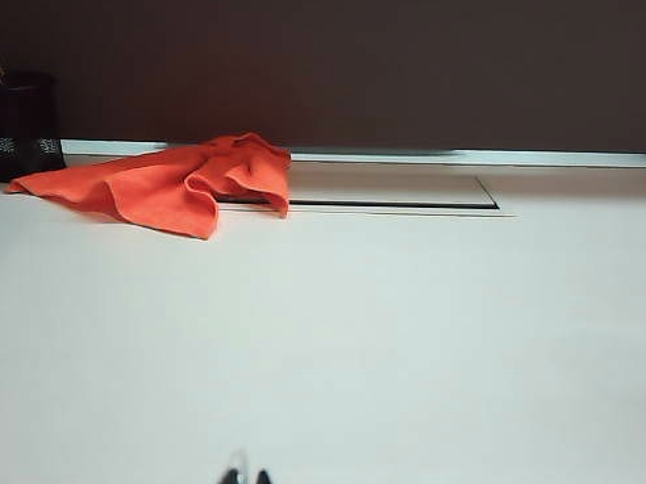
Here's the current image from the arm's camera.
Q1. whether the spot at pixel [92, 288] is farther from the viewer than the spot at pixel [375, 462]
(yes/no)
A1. yes

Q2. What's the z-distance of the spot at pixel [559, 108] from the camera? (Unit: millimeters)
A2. ~688 mm

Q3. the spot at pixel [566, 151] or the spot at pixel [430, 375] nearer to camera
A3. the spot at pixel [430, 375]

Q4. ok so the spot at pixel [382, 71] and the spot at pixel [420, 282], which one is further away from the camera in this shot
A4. the spot at pixel [382, 71]

